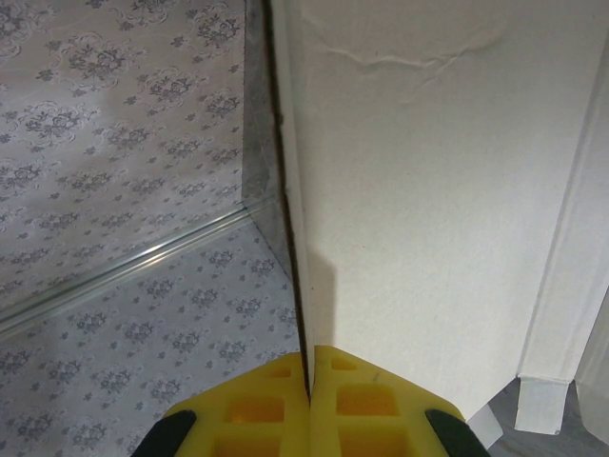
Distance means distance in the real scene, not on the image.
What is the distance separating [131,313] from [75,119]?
1.336 ft

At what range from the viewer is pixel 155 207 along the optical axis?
629 millimetres

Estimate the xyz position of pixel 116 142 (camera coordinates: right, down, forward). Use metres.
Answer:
(-0.236, -0.108, 0.461)

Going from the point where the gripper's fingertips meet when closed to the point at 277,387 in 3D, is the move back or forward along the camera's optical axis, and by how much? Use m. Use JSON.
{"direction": "back", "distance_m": 0.021}

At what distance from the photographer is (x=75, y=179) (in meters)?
0.47

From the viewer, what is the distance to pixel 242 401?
0.232ft

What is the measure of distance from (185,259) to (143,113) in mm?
368

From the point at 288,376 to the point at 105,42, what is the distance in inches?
15.40

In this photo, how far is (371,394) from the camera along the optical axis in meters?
0.07

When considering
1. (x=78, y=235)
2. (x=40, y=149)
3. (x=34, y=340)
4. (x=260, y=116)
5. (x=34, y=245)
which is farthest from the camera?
(x=34, y=340)

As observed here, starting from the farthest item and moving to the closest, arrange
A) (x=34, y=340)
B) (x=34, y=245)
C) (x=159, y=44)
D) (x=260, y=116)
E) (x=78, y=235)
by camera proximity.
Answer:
(x=34, y=340) → (x=78, y=235) → (x=34, y=245) → (x=260, y=116) → (x=159, y=44)

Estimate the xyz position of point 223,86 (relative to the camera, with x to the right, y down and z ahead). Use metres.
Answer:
(-0.107, -0.186, 0.481)

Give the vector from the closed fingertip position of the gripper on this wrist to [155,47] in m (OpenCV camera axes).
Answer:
(-0.157, -0.224, 0.289)

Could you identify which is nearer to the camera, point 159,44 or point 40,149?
point 159,44

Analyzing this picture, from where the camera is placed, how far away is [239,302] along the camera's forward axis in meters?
0.73

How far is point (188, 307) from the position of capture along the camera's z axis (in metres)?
0.71

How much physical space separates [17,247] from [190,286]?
29.1cm

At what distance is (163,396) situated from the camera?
2.104 feet

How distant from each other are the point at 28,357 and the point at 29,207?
323 mm

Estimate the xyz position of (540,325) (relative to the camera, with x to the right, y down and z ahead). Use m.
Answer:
(0.107, 0.044, 0.168)

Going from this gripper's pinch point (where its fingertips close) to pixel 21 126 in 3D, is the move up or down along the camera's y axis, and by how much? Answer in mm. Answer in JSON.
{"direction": "up", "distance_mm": 140}

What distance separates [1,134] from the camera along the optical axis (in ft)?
1.22

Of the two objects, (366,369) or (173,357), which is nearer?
(366,369)

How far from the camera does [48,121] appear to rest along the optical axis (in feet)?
1.26

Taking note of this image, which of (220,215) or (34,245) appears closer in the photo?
(34,245)

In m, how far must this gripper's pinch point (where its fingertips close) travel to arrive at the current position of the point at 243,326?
0.65

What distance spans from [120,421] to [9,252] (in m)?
0.32
